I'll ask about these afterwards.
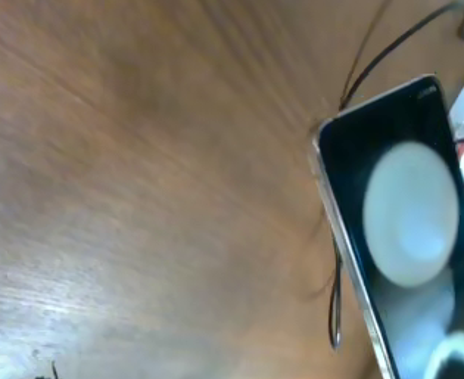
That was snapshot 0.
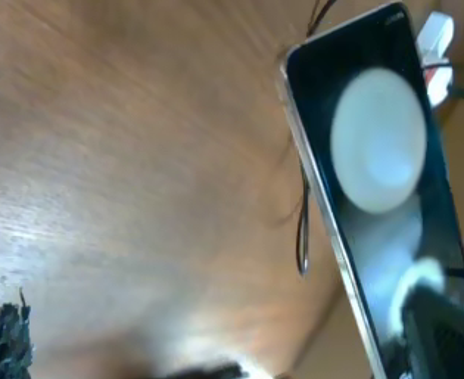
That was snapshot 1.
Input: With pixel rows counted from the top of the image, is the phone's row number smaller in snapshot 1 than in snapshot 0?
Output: Yes
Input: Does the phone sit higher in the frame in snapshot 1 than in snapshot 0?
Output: Yes
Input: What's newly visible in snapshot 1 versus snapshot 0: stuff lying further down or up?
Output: Down
